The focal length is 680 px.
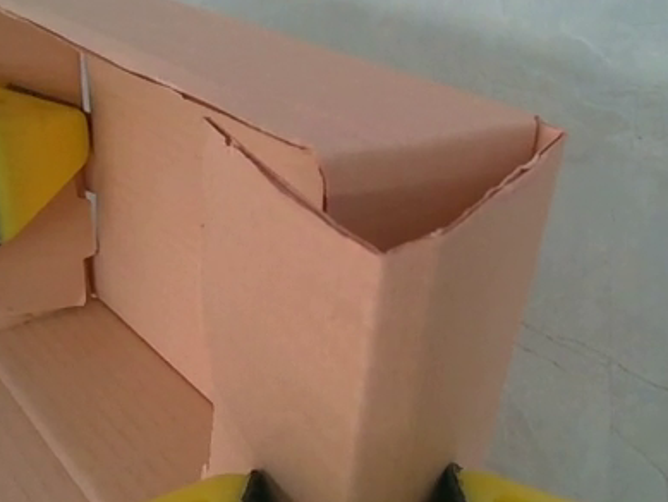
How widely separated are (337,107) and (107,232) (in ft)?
0.42

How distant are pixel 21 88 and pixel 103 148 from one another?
0.085ft

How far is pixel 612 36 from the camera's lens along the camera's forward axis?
223 millimetres

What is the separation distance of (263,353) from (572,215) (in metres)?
0.14

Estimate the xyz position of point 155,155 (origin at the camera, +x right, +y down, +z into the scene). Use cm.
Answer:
(-4.6, -2.5, 17.5)

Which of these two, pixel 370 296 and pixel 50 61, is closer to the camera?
pixel 370 296

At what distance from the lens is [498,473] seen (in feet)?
0.58

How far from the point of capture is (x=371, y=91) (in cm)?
10.4

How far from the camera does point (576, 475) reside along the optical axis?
0.565 feet

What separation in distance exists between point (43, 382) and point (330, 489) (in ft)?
0.48

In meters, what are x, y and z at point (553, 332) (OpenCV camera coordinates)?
(0.062, 0.023, 0.189)

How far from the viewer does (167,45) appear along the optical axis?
118 mm

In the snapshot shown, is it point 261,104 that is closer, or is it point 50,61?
point 261,104

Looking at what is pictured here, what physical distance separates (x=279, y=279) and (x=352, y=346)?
1.4cm

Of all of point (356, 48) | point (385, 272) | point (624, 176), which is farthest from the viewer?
point (356, 48)

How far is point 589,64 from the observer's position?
22.1 centimetres

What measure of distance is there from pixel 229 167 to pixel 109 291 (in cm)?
14.3

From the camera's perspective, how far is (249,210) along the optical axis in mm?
85

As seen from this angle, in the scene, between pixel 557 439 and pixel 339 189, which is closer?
pixel 339 189

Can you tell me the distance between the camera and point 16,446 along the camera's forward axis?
0.605 ft

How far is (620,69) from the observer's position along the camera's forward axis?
8.53 inches

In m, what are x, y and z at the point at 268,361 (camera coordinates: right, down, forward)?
(-0.008, 0.014, 0.086)

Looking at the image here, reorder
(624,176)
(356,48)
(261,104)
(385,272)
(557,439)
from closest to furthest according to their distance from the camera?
(385,272) → (261,104) → (557,439) → (624,176) → (356,48)
